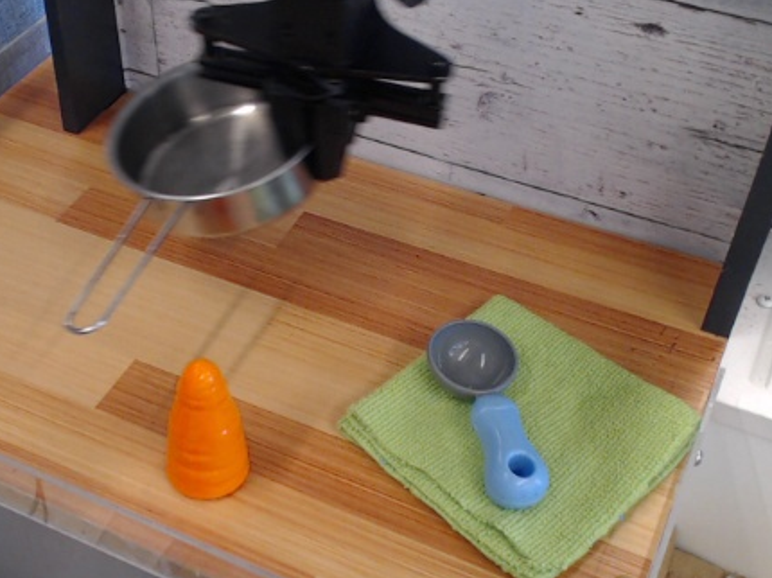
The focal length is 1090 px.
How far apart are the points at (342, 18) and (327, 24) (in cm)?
0.6
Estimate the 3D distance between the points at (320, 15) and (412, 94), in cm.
5.4
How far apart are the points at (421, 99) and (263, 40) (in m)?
0.065
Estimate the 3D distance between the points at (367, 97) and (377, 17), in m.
0.031
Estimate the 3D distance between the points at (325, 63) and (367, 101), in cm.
2.7
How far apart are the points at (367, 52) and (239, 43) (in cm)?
5.0
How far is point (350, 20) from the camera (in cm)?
40.1
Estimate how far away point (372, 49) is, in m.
0.417
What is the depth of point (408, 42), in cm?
41.8
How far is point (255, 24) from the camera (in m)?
0.425
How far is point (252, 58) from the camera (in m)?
0.440
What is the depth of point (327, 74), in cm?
43.5
